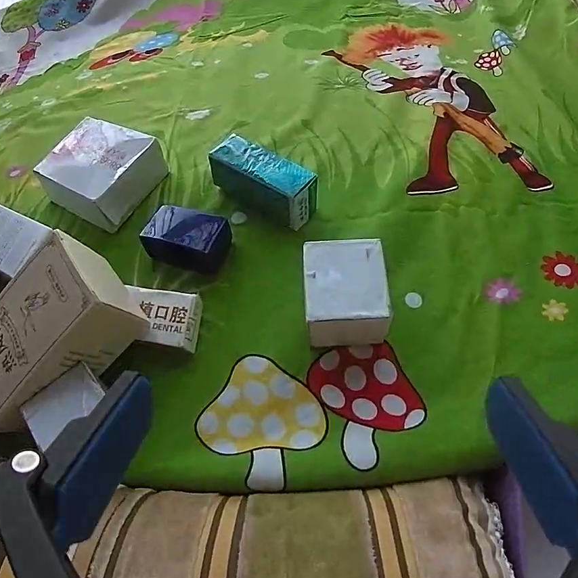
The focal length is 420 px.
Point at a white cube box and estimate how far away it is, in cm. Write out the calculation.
Location: (346, 287)
Edges: (344, 240), (350, 346)
Size in the image = sqrt((350 - 344)**2 + (346 - 240)**2) = 106 px
True size ~ 5.4 cm
Distance = focal length * true size / size in the image = 420 * 5.4 / 106 = 21.4 cm
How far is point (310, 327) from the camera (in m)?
0.19
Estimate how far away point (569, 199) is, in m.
0.27
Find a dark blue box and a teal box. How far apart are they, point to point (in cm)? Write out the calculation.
Dark blue box: pixel (186, 236), depth ~ 22.9 cm
Teal box: pixel (263, 179), depth ~ 24.1 cm
Difference across the image ~ 5.5 cm
Depth difference = 24.1 - 22.9 = 1.2 cm
Total distance = sqrt(difference across the image**2 + depth difference**2) = sqrt(5.5**2 + 1.2**2) = 5.6 cm
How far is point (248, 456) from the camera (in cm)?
18.5
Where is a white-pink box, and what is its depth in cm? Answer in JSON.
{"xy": [101, 168], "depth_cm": 24.8}
